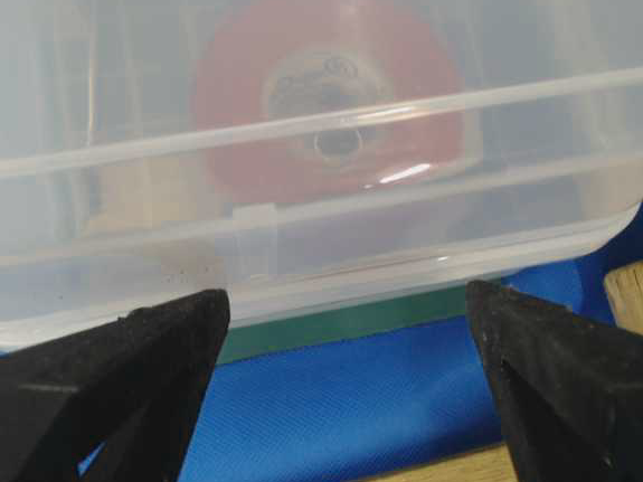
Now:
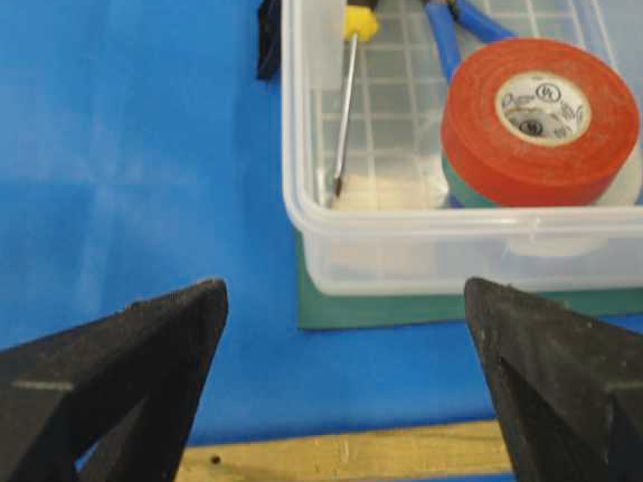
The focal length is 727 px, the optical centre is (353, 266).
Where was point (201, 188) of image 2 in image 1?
out of view
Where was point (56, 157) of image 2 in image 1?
out of view
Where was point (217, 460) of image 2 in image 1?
out of view
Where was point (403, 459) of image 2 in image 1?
out of view
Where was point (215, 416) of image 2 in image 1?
out of view
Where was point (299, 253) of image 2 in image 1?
hidden
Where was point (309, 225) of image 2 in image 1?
hidden
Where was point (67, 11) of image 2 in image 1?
out of view
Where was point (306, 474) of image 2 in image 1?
out of view
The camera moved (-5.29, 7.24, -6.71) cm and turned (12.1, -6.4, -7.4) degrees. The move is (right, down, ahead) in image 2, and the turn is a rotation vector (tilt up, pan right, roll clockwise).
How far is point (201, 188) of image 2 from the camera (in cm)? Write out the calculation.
Same point in image 1: out of view, so can't triangulate
Depth by eye ≈ 36.3 cm
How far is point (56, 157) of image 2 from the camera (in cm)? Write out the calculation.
Same point in image 1: out of view, so can't triangulate
Depth by eye ≈ 36.9 cm
